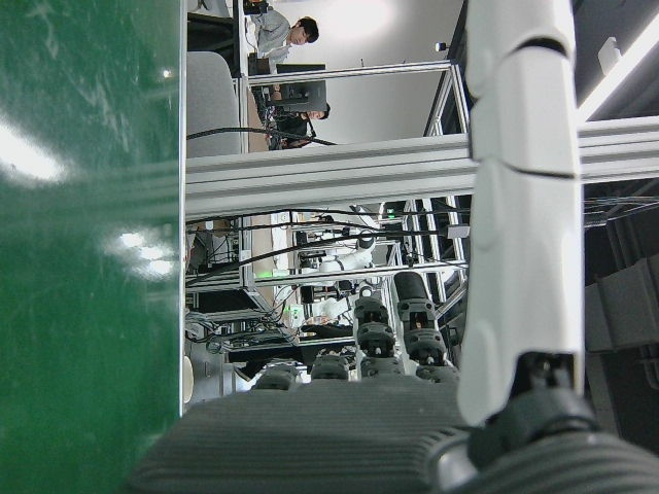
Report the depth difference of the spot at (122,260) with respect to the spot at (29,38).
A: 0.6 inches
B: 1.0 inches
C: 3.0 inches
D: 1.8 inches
C: 3.0 inches
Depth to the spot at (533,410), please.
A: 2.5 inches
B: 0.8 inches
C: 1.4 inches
A: 2.5 inches
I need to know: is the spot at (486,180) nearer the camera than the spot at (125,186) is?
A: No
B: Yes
B: Yes
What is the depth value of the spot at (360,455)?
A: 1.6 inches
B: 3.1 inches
B: 3.1 inches
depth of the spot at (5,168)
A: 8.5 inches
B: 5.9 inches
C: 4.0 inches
B: 5.9 inches
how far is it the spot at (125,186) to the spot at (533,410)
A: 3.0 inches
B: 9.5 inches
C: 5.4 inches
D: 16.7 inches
B: 9.5 inches
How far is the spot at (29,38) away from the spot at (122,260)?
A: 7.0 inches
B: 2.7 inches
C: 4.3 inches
C: 4.3 inches
